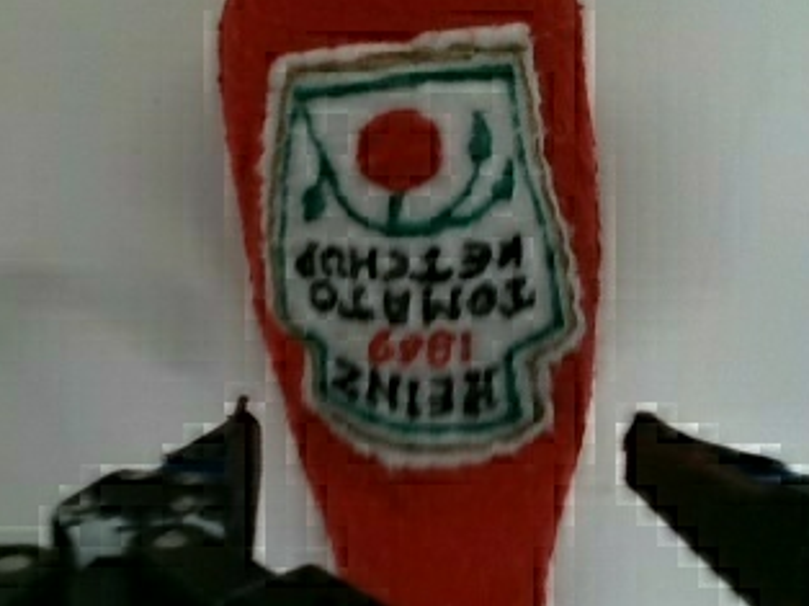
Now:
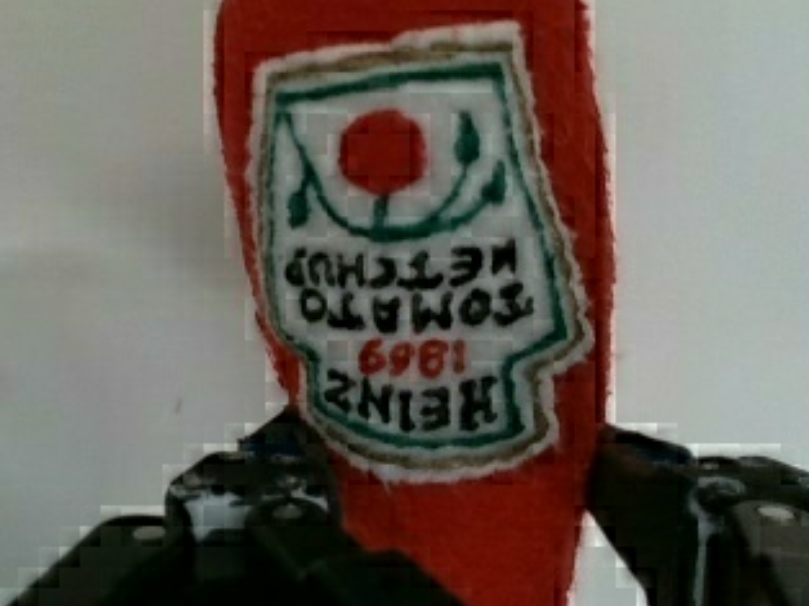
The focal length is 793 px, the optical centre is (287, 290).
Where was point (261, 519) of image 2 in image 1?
on the gripper
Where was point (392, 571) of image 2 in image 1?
on the gripper
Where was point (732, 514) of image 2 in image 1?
on the gripper
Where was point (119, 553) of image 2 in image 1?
on the gripper
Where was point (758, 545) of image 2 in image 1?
on the gripper
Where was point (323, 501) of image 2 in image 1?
on the gripper
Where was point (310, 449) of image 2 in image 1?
on the gripper
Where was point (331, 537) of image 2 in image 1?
on the gripper
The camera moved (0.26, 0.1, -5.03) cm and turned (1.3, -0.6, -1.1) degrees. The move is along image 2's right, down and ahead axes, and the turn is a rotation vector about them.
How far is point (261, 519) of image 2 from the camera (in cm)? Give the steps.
Same point in image 1: it moves with the camera, so can't triangulate
Depth by eye ≈ 10.9 cm
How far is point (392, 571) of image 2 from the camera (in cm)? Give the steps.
Same point in image 1: it moves with the camera, so can't triangulate
Depth by eye ≈ 8.8 cm
